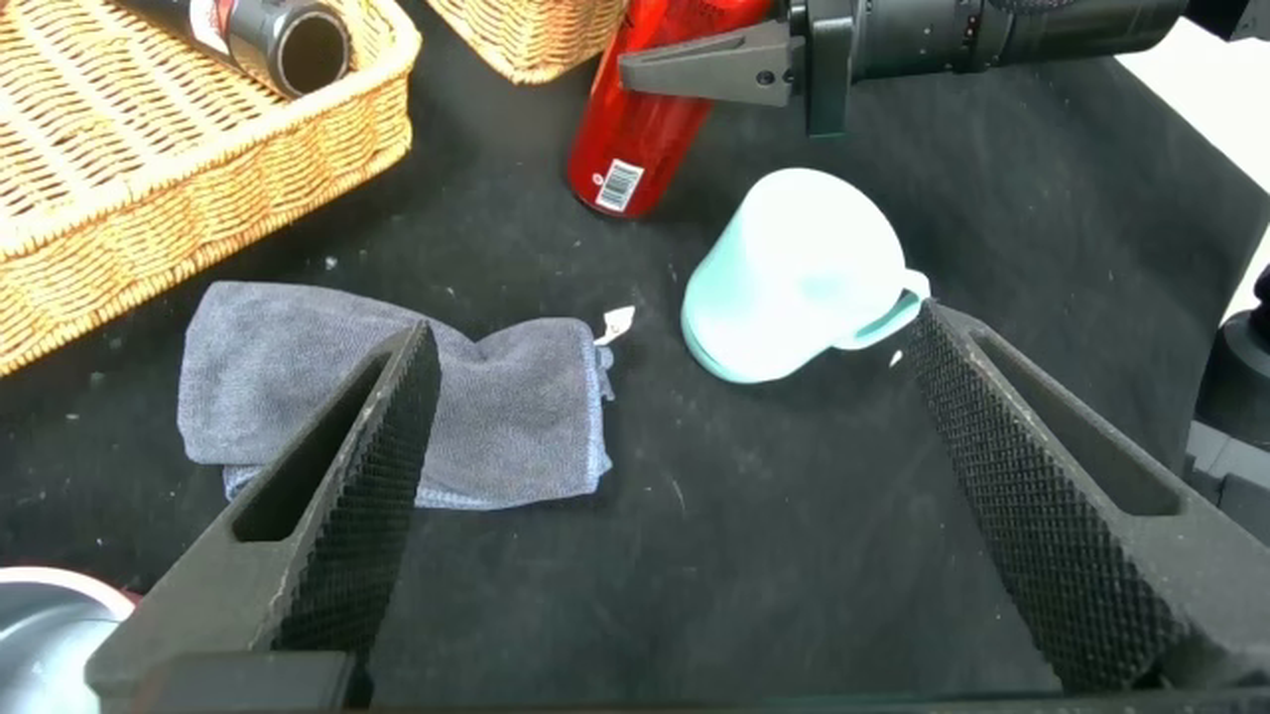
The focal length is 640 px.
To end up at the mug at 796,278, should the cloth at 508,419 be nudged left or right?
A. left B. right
B.
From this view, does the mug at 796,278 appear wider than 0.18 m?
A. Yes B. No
B.
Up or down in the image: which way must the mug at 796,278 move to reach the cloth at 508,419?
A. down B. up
A.
